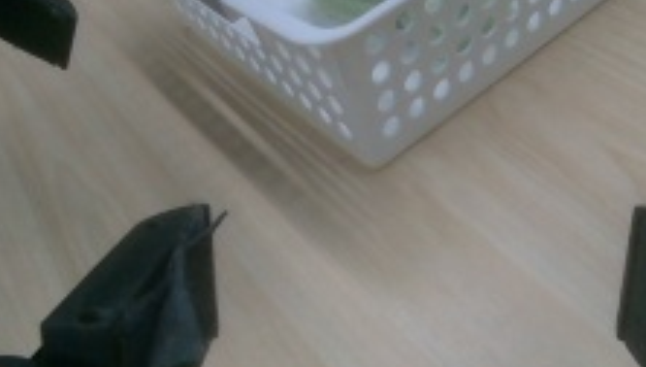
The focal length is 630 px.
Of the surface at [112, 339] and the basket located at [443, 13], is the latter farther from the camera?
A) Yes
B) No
A)
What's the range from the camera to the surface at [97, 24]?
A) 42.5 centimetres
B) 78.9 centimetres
A)
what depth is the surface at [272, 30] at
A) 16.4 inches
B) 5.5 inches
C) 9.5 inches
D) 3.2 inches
C)
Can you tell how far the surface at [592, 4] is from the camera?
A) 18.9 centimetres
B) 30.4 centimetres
B)
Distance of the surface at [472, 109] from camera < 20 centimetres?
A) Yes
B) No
B)
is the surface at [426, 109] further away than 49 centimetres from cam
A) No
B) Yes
A)
